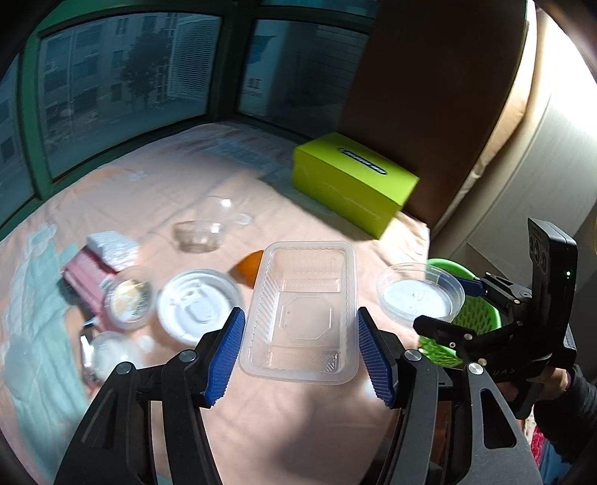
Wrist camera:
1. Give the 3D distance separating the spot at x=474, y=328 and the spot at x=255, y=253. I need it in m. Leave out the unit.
0.556
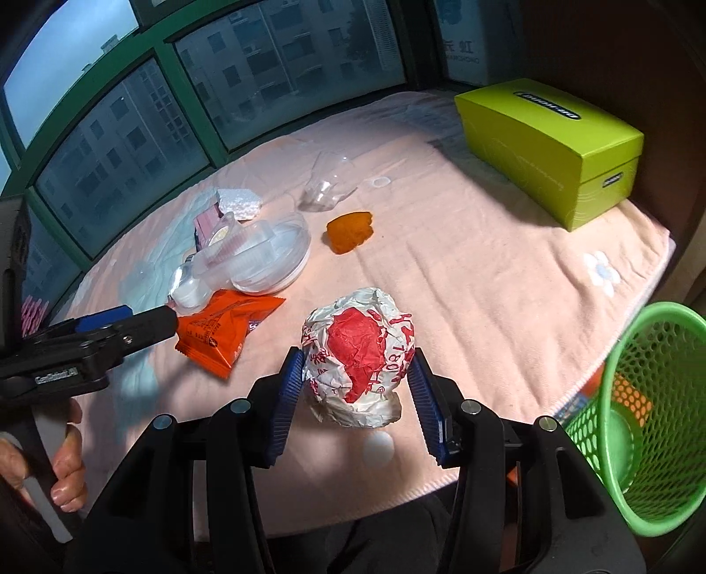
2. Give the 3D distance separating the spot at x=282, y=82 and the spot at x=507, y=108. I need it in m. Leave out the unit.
0.585
